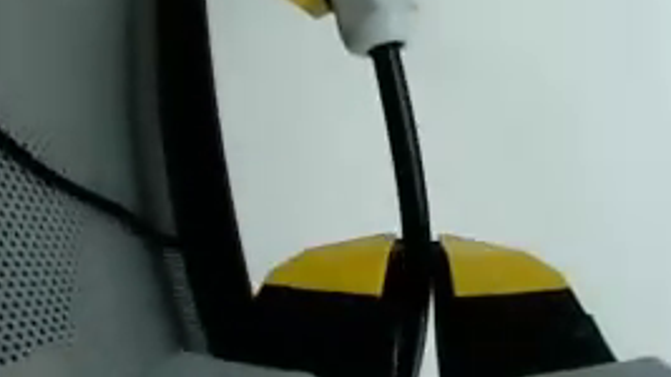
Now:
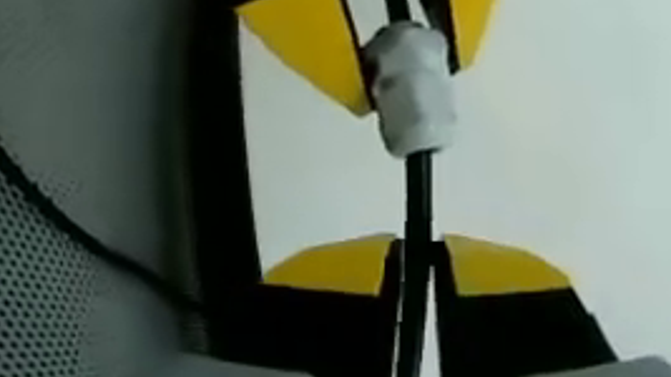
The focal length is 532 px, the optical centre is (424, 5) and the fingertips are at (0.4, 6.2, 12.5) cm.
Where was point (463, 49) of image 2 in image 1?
out of view
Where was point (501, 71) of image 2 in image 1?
out of view
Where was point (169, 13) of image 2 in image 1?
out of view
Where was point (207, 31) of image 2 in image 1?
out of view
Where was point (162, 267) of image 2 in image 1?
[137, 206]
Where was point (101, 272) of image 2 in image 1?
[79, 218]
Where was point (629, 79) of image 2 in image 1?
out of view
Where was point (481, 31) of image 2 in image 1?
out of view
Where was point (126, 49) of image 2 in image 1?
out of view
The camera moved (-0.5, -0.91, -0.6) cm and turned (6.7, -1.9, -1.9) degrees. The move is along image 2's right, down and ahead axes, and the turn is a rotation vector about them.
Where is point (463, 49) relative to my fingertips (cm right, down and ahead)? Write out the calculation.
Same point in image 1: out of view, so can't triangulate
Estimated depth ≈ 13.2 cm
Right of the camera = (x - centre x) · depth / focal length = (463 - 424) · 13.2 / 532 = 1.0 cm
Down from the camera = (y - centre y) · depth / focal length = (49 - 5) · 13.2 / 532 = 1.1 cm
From the fingertips = (right, down, depth) - fingertips = (1.0, 1.1, 13.2) - (0.4, 6.2, 12.5) = (0.6, -5.1, 0.7) cm
Between the fingers? no
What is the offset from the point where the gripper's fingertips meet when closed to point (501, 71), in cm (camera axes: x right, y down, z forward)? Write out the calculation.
Same point in image 1: out of view, so can't triangulate
Estimated depth ≈ 30.9 cm
Right of the camera = (x - centre x) · depth / focal length = (501 - 424) · 30.9 / 532 = 4.5 cm
Down from the camera = (y - centre y) · depth / focal length = (71 - 5) · 30.9 / 532 = 3.8 cm
From the fingertips = (right, down, depth) - fingertips = (4.5, 3.8, 30.9) - (0.4, 6.2, 12.5) = (4.1, -2.4, 18.4) cm
Between the fingers? no
